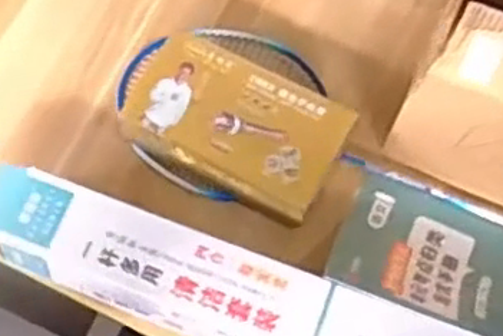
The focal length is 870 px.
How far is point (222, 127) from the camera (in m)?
0.898
